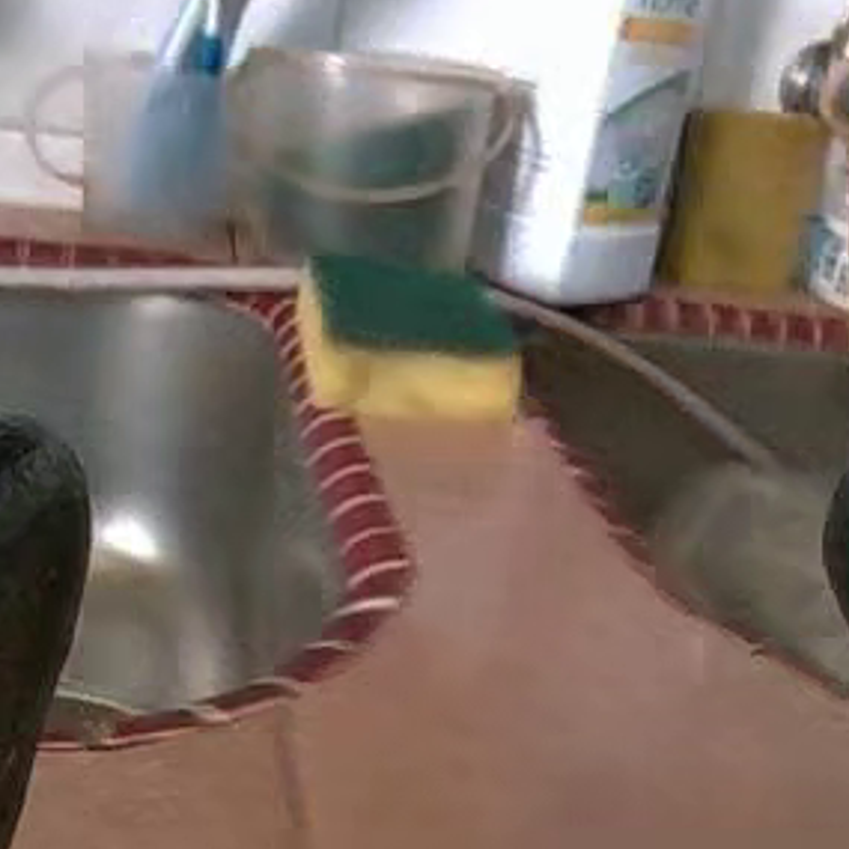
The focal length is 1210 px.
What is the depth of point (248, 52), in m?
0.528
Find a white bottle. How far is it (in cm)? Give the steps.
Pixel: (564, 221)
Edges: (547, 20), (701, 55)
Apparent size = √((701 - 547)² + (55 - 20)²) = 158 px
Physical size ≈ 7.1 cm
Distance = focal length · physical size / apparent size = 1210 · 7.1 / 158 = 54.4 cm
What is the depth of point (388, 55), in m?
0.542
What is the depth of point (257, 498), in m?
0.449
